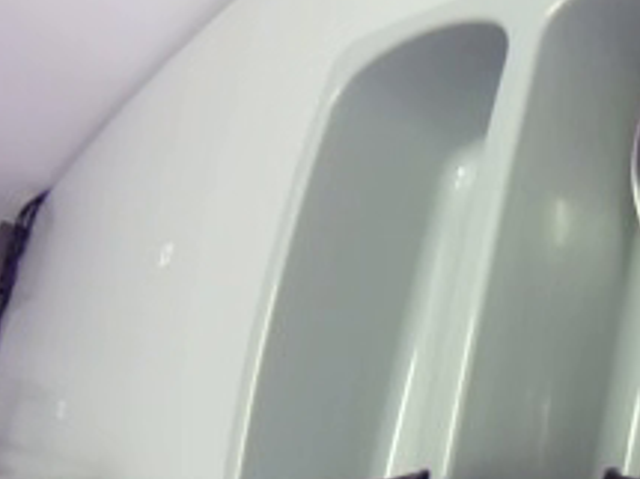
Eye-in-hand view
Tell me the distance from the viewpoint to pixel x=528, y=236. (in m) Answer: The camera is 0.142 metres from pixel x=528, y=236.
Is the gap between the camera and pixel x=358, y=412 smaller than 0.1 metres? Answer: No.
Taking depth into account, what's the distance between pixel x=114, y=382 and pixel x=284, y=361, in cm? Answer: Approximately 32.1 centimetres.
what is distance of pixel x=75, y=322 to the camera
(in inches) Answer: I'd estimate 25.6 inches.
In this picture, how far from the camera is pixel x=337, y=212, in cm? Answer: It's roughly 21.8 centimetres from the lens.
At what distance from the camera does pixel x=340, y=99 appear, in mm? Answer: Pixel x=340, y=99 sits about 219 millimetres away.
